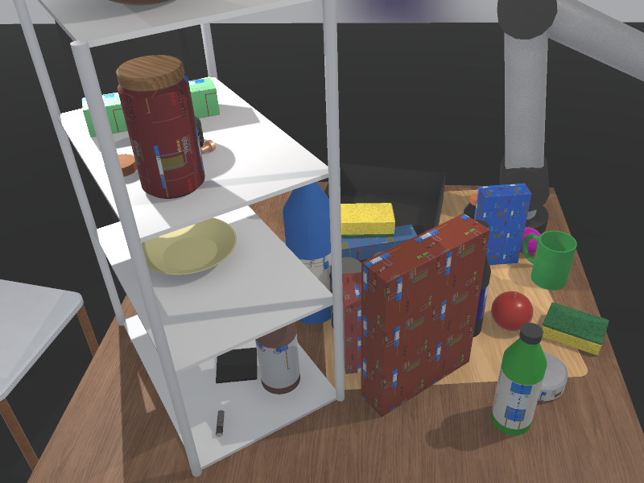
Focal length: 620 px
Please tell me the depth of the tile seen at (x=237, y=365) as seen from the camera. Report lengths in centimeters.
Answer: 107.2
The plate seen at (x=191, y=248): more than 46 cm from the lens or not?
Answer: Yes
Distance, the box seen at (x=352, y=321) to the tile seen at (x=237, y=365) in centimeters?
Answer: 23.1
Need depth of the jar seen at (x=161, y=125) from the camera. Report lengths in centimeters.
Answer: 66.3
Check whether the point at (x=623, y=346) lies at a greater depth than the box seen at (x=352, y=321).
Answer: Yes
